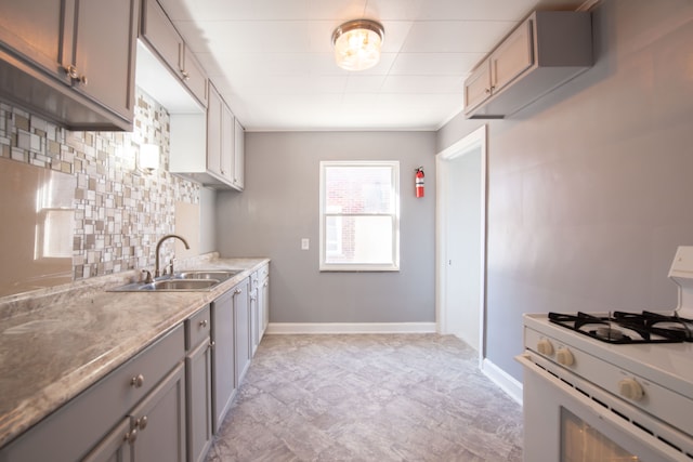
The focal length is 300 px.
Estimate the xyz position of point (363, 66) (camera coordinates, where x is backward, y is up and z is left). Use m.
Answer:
(-2.00, 1.08, -0.11)

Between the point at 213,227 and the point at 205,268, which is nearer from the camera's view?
the point at 205,268

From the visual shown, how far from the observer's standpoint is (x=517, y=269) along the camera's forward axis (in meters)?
2.22

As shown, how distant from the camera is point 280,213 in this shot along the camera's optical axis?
371 centimetres

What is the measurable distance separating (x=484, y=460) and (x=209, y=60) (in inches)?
121

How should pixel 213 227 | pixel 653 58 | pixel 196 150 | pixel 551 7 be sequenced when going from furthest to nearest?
pixel 213 227, pixel 196 150, pixel 551 7, pixel 653 58

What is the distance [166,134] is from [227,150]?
67cm

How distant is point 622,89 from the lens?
144cm

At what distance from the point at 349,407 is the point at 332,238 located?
78.7 inches

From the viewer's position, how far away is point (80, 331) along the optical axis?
39.2 inches

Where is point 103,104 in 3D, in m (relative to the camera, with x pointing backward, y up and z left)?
(-1.23, 0.51, 0.98)

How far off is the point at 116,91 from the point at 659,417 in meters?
2.05

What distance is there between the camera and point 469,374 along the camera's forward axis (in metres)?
2.67

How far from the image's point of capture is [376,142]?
12.3 feet

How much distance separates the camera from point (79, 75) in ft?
3.58

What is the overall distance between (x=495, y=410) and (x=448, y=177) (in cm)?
239

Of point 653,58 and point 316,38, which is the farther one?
point 316,38

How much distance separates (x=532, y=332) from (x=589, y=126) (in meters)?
1.23

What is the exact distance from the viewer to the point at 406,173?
373 cm

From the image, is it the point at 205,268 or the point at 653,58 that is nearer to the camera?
the point at 653,58

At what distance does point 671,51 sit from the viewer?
1237mm

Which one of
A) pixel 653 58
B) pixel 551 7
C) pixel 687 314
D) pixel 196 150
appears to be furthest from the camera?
pixel 196 150

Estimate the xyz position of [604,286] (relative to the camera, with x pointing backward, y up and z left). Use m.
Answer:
(-1.53, -0.28, -1.30)
